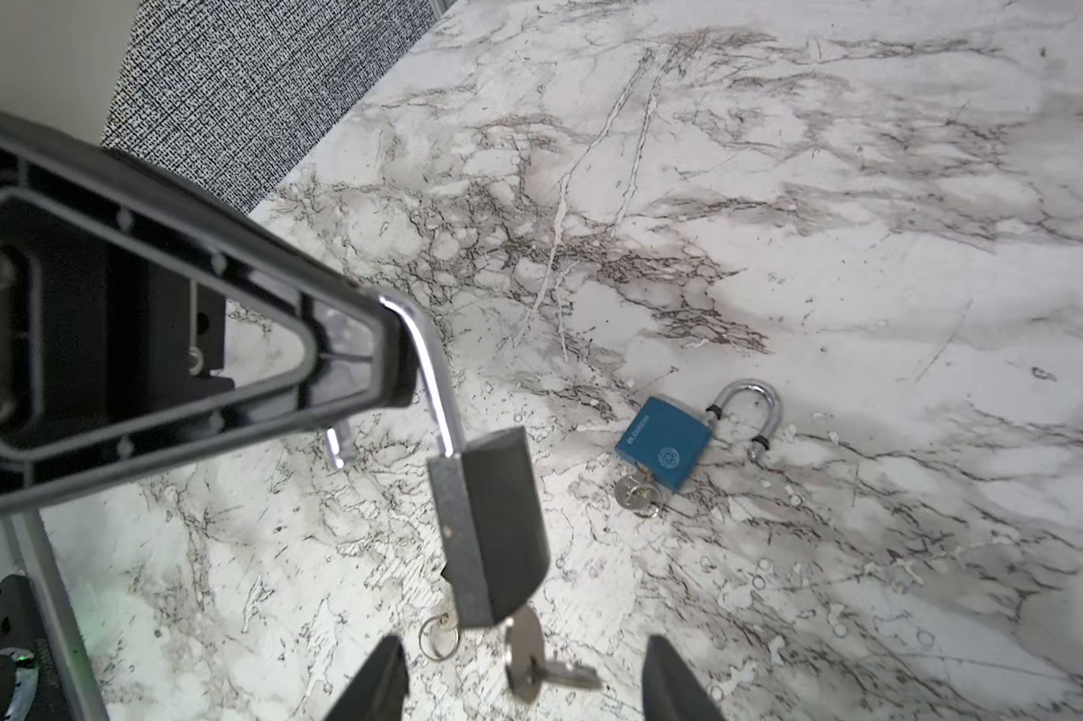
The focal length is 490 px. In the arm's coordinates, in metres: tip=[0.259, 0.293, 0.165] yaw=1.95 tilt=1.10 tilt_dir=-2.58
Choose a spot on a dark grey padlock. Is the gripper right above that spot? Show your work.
Dark grey padlock: at (481, 472)
Going straight down, the gripper lands at: (521, 664)
Error right in the picture ≈ 0.004 m
Error up in the picture ≈ 0.025 m
Picture right, in the arm's axes = (cos(yaw), sin(yaw)) = (cos(1.95), sin(1.95)) = (-0.370, 0.929)
Picture up, in the arm's axes = (-sin(yaw), cos(yaw)) = (-0.929, -0.370)
Move = error right × picture right + error up × picture up = 0.004 × (-0.370, 0.929) + 0.025 × (-0.929, -0.370) = (-0.025, -0.006) m
Goal = tip + move = (0.259, 0.293) + (-0.025, -0.006) = (0.234, 0.287) m
Distance to move = √((-0.025)² + (-0.006)²) = 0.026 m
Lined up (within 0.02 m)? 0.026 ≥ 0.02, so no
